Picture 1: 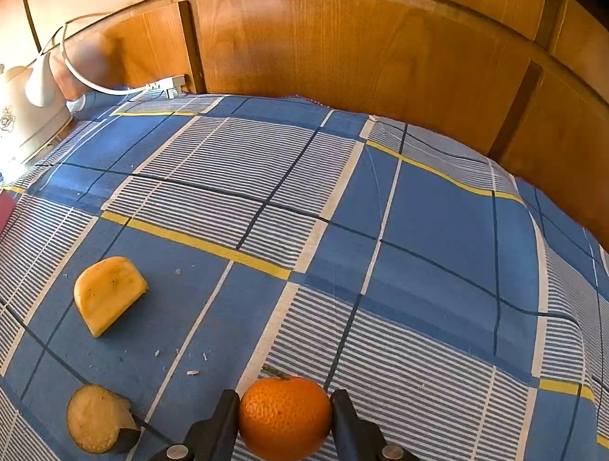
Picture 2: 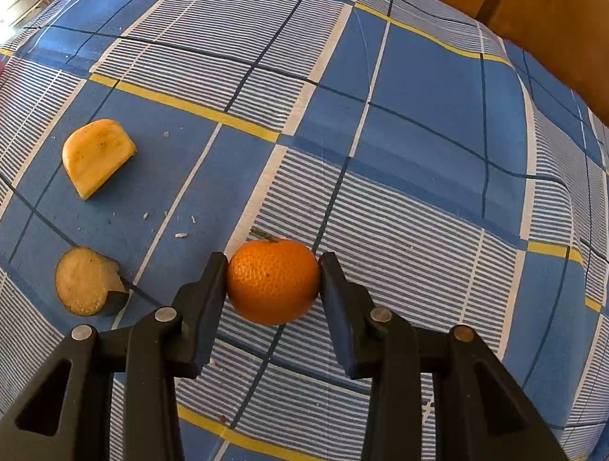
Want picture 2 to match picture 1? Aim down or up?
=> up
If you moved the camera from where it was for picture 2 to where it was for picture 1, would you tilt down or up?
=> up
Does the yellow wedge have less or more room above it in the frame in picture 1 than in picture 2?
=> more
